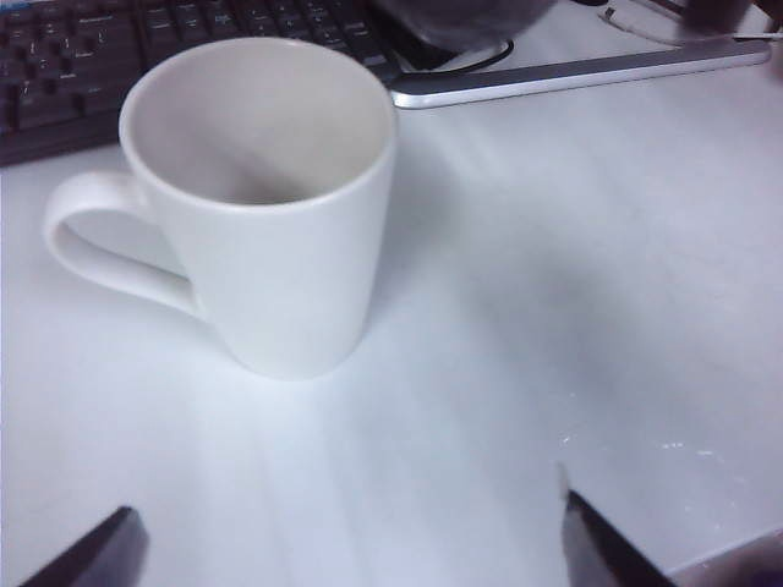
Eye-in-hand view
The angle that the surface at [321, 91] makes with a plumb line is 11 deg.
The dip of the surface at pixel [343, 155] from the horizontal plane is 81 deg.
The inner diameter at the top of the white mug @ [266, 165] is 77 mm.
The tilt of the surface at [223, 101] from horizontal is 84 deg.
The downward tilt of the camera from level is 56 deg.
